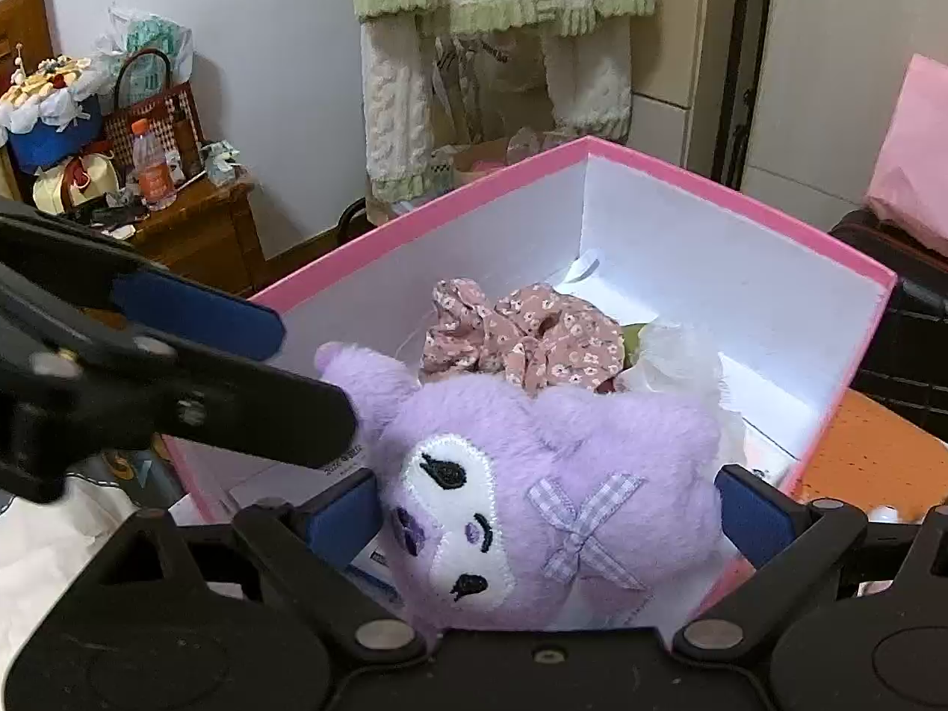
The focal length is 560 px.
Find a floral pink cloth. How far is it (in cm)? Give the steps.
Pixel: (541, 337)
Endpoints: (437, 324), (623, 350)
Size in pixels = √((623 - 437)² + (350 - 324)²) = 188 px
Actual size ≈ 8.9 cm
Distance = focal length × actual size / size in pixels = 560 × 8.9 / 188 = 26.5 cm
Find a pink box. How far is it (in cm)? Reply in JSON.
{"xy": [629, 233], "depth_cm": 35.5}
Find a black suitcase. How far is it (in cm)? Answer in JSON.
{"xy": [944, 344], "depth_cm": 66.2}
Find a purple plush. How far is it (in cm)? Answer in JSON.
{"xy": [512, 496], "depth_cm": 11.7}
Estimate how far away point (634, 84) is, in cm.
112.2
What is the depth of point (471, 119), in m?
1.381
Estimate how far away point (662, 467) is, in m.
0.117
